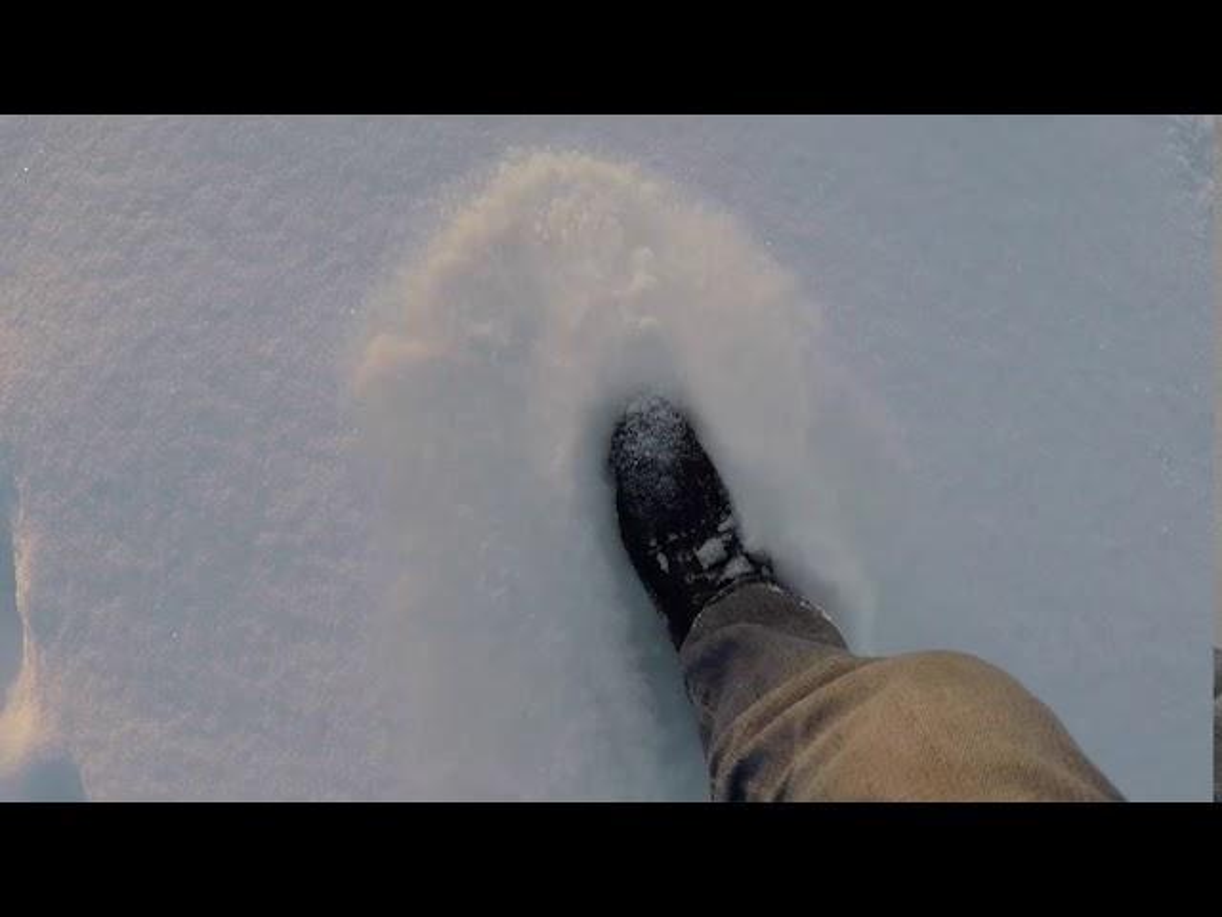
**Question:** Tell me the depth offset from the khaki trouser leg at pixel (x=863, y=719) to the black hiking boot at pixel (x=676, y=514). Measure in millimeters.
**Answer:** 287 mm more distance.

**Question:** What's the camera depth reading for point (x=451, y=188)? Measure in millimeters.
**Answer:** 1169 mm.

**Question:** How far off is point (x=820, y=602) from whoever took this picture? Measure in millimeters.
**Answer:** About 1198 mm from the camera.

